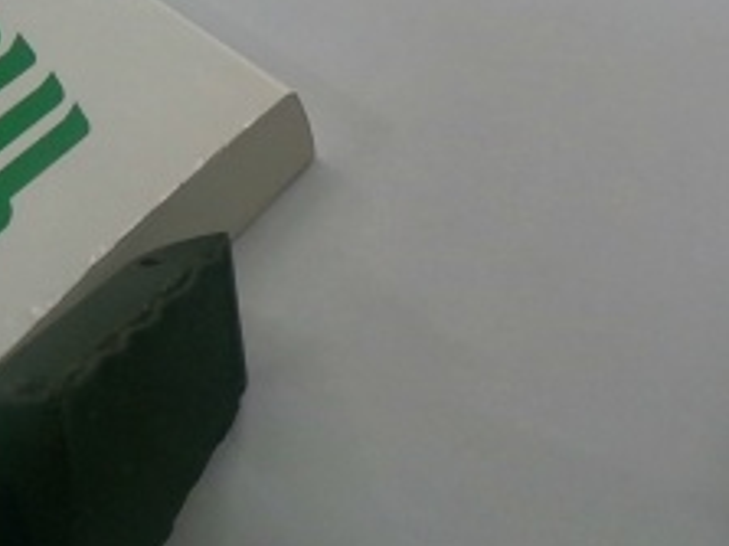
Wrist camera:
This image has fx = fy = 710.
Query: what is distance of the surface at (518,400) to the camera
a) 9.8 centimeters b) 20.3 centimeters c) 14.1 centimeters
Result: a
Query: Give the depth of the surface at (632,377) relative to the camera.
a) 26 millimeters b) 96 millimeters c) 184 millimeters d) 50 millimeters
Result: b
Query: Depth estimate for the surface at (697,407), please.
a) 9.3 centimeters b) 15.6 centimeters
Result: a
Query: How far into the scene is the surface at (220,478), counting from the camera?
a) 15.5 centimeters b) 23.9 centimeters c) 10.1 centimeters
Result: c
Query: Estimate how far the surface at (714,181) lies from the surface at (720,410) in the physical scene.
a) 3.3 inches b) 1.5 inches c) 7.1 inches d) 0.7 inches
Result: b
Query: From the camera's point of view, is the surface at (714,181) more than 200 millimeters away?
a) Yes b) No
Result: b
